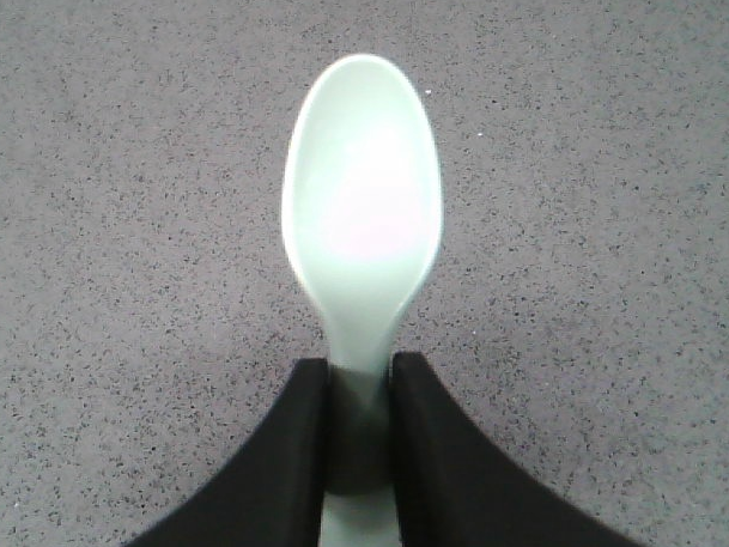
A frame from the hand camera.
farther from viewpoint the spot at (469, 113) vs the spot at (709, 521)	The spot at (469, 113)
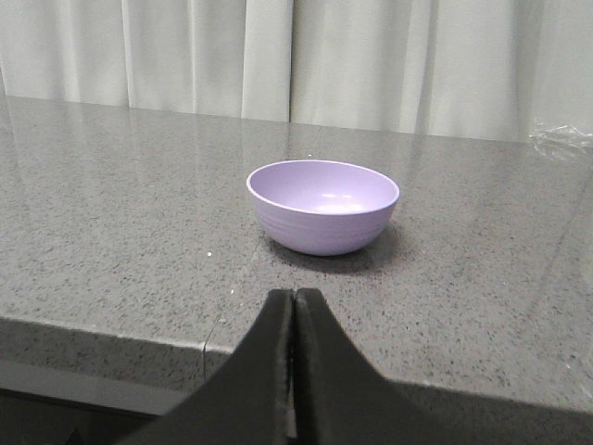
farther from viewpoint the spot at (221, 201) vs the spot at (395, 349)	The spot at (221, 201)
